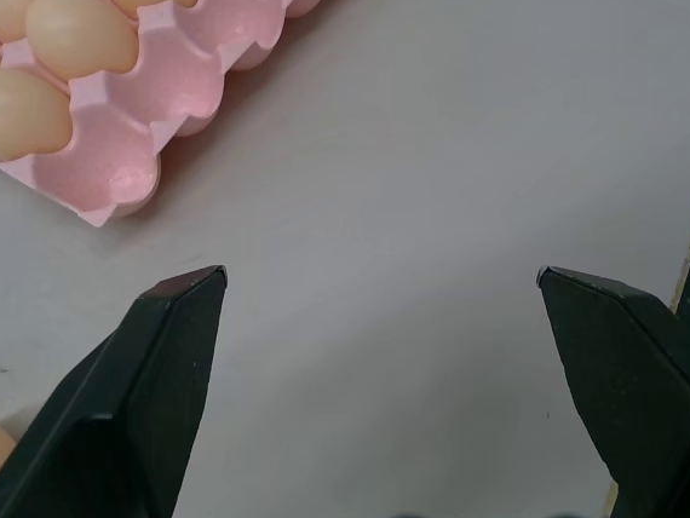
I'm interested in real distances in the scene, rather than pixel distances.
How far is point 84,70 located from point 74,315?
0.10 meters

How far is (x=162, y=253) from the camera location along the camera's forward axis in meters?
0.19

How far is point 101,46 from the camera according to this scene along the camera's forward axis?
0.19 meters

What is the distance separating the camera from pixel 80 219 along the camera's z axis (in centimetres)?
19.8

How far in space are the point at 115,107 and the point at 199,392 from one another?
0.15 metres

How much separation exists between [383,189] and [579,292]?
0.12m

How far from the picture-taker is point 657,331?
0.07 metres

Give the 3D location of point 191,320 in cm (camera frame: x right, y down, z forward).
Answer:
(-2.5, 1.0, 7.8)

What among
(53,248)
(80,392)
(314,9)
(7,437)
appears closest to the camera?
(80,392)

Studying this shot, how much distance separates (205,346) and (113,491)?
0.03m

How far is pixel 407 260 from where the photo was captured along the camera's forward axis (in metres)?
0.18

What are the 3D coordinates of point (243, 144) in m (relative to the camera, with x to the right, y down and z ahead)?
(-0.044, -0.050, 0.209)

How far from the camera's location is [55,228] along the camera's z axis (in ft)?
0.65

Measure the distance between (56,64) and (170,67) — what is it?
4.4 centimetres

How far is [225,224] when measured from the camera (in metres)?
0.19

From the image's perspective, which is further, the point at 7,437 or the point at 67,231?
the point at 67,231

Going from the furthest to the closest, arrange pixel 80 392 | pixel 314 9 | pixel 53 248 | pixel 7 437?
pixel 314 9 > pixel 53 248 > pixel 7 437 > pixel 80 392

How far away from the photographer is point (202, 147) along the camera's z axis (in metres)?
0.21

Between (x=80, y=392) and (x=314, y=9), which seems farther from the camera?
(x=314, y=9)

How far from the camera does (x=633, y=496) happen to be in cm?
7.3

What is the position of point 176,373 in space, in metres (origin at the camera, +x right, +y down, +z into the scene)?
(-0.025, 0.017, 0.071)

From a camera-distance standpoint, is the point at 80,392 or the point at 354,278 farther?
the point at 354,278

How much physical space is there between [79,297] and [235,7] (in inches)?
5.44
